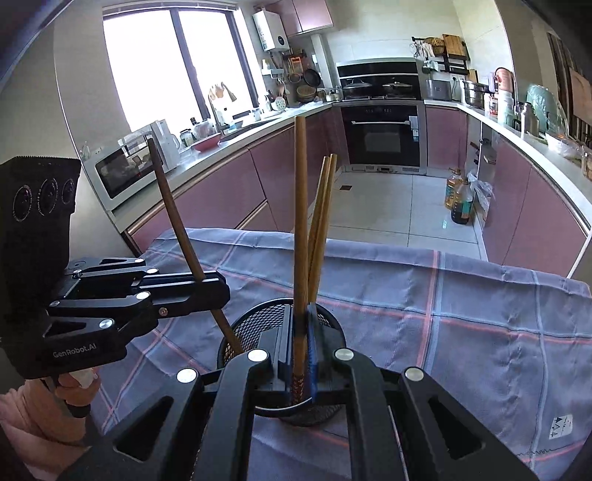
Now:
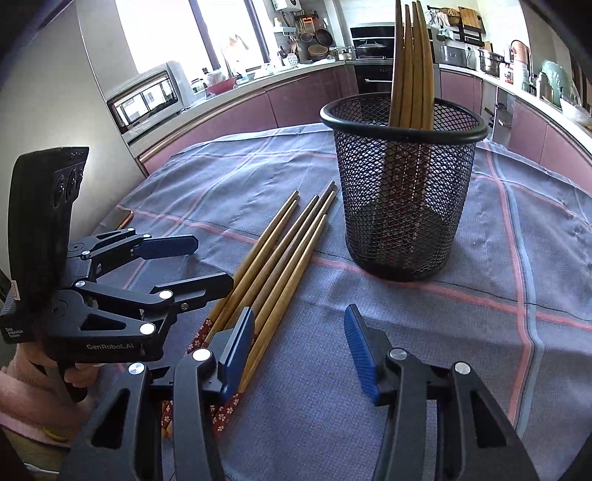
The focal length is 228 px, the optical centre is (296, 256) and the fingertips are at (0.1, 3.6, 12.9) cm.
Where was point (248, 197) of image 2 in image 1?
[207, 327]
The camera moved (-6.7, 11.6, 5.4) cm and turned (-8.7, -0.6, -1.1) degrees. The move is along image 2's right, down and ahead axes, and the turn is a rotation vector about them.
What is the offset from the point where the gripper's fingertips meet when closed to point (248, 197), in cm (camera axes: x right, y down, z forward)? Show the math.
Match in image 1: (207, 327)
Lens distortion: too large to triangulate
Depth ≈ 24.0 cm
Right of the camera ≈ -5.3 cm
Down from the camera ≈ -6.4 cm
From the fingertips = (right, down, depth) - fingertips = (-5.3, -6.4, 24.0) - (0.1, 3.6, 12.9) = (-5.4, -10.0, 11.1) cm
Between the fingers? no
